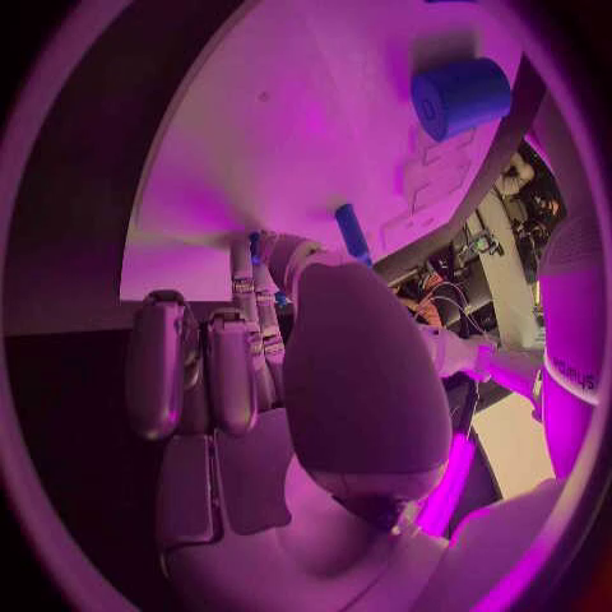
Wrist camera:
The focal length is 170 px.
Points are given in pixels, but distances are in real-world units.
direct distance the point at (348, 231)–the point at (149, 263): 15.2 cm
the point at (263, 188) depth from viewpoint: 9.4 cm
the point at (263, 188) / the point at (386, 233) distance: 19.2 cm
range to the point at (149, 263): 9.5 cm
